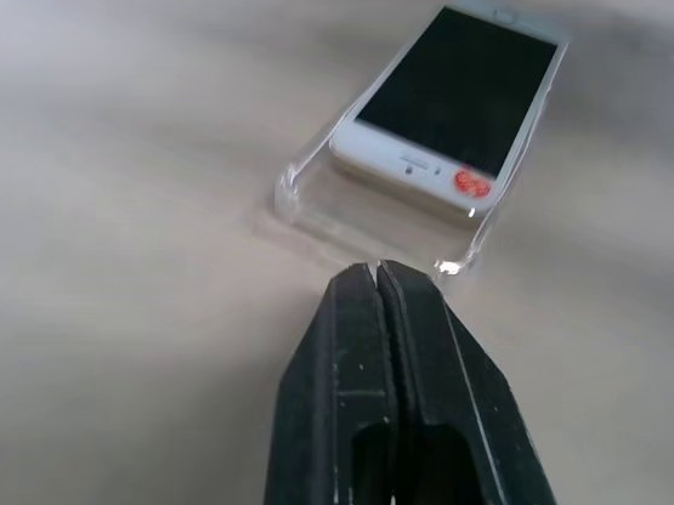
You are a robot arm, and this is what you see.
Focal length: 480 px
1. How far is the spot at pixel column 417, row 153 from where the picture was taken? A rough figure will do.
around 6 inches
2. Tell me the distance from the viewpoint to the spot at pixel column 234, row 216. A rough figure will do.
around 5 inches
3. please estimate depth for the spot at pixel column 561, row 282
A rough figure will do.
around 5 inches
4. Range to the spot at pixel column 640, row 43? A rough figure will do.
around 9 inches
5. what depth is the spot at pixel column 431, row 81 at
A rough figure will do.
around 7 inches
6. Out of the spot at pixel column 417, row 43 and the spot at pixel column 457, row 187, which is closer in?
the spot at pixel column 457, row 187
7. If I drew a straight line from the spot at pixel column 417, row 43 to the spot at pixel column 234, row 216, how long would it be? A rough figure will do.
around 4 inches
